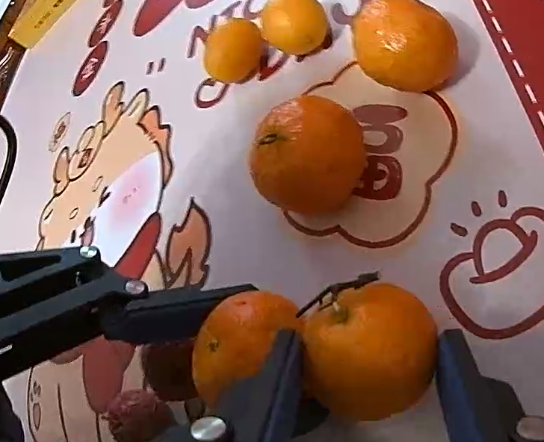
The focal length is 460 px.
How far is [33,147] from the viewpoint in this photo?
430mm

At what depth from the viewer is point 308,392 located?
0.399ft

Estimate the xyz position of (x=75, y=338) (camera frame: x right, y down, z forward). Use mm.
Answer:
(-70, 40, 147)

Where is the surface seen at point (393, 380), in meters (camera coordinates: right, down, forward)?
(0.029, 0.039, 0.104)

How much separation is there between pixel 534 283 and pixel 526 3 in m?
0.12

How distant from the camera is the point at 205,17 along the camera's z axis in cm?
30.0

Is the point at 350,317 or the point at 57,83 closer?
the point at 350,317

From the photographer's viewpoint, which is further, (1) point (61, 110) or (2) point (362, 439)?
(1) point (61, 110)

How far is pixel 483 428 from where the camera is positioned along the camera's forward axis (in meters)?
0.07

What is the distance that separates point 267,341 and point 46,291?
87 mm

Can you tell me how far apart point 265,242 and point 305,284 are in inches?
1.14

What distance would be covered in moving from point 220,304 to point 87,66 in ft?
1.19

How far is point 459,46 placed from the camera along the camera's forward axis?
169mm

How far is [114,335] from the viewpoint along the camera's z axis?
0.488 ft

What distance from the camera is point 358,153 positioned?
159mm

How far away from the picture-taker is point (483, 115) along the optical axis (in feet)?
0.50

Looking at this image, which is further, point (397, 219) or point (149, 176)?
point (149, 176)

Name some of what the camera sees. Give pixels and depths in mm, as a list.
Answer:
- stemmed mandarin (371,350): 106 mm
